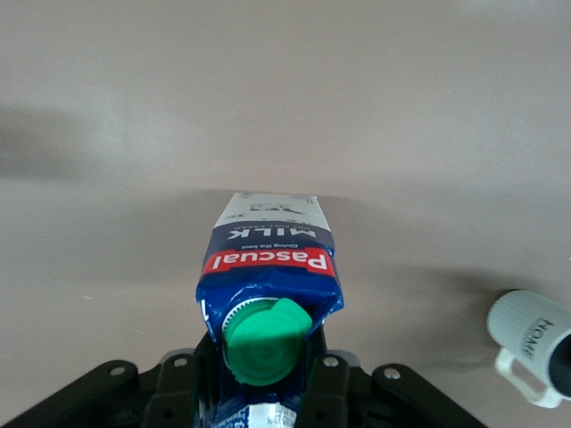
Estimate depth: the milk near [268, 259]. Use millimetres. 150 mm.
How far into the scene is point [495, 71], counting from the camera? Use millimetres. 375 mm.
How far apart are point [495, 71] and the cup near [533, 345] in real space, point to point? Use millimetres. 291 mm.
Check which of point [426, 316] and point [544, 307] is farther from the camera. Point [426, 316].
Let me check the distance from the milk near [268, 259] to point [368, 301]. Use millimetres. 297 mm.
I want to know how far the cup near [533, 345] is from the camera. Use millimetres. 344 mm.
